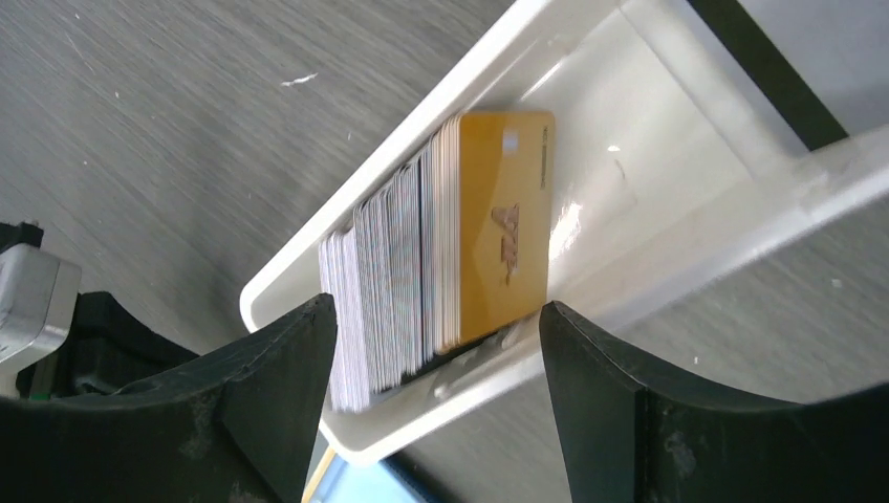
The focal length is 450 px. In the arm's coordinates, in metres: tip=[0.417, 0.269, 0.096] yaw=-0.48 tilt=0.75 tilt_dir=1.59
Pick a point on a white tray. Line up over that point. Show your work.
White tray: pixel (693, 186)
Where the gripper would land: (461, 287)
Error right in the picture ≈ 0.076 m
Error up in the picture ≈ 0.036 m
Picture right, in the arm's axes = (cos(yaw), sin(yaw)) = (cos(-0.48), sin(-0.48)) = (0.887, -0.462)
Picture up, in the arm's axes = (-sin(yaw), cos(yaw)) = (0.462, 0.887)
Move = error right · picture right + error up · picture up = 0.076 · (0.887, -0.462) + 0.036 · (0.462, 0.887) = (0.084, -0.003) m
Target = tip + move = (0.417, 0.269) + (0.084, -0.003) = (0.501, 0.266) m
Distance to move = √(0.084² + (-0.003)²) = 0.084 m
Lined up to begin with (within 0.02 m)? 0.084 ≥ 0.02, so no
